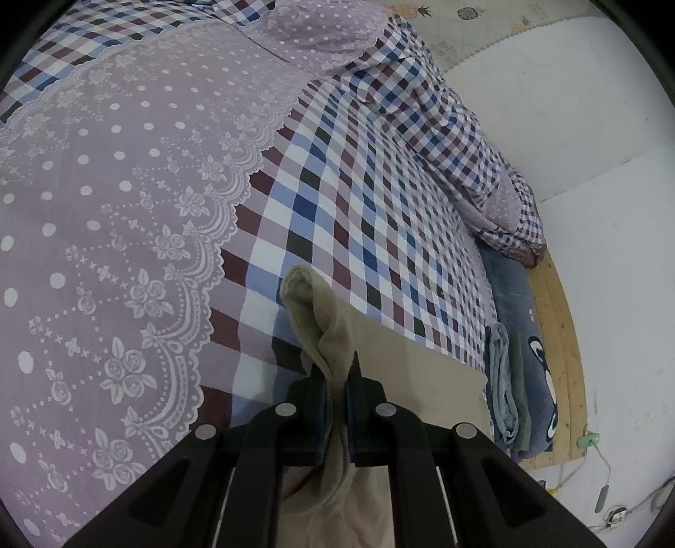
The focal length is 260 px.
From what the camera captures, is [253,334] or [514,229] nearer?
[253,334]

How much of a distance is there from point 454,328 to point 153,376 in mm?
440

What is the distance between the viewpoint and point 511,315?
35.58 inches

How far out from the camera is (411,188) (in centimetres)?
49.5

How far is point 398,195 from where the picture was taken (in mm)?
425

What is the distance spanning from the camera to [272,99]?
256 mm

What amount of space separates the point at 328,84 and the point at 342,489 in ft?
1.907

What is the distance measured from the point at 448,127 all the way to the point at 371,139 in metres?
0.319

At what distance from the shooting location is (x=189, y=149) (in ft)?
0.523

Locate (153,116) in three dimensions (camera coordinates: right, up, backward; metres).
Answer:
(-0.147, 0.144, -0.136)

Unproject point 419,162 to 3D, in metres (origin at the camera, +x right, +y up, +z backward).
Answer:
(0.248, 0.365, -0.638)

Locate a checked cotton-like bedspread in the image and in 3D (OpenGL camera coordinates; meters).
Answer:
(359, 211), at (0.033, 0.100, -0.310)

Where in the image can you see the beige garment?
(321,321)

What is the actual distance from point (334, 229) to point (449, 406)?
23.6 cm

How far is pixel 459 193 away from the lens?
0.714 meters

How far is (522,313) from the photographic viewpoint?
0.900 m

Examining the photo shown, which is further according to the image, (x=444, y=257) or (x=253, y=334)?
(x=444, y=257)

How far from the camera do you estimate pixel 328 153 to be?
0.295 m

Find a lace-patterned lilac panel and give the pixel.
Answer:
(106, 190)

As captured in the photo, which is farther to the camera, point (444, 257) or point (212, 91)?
point (444, 257)
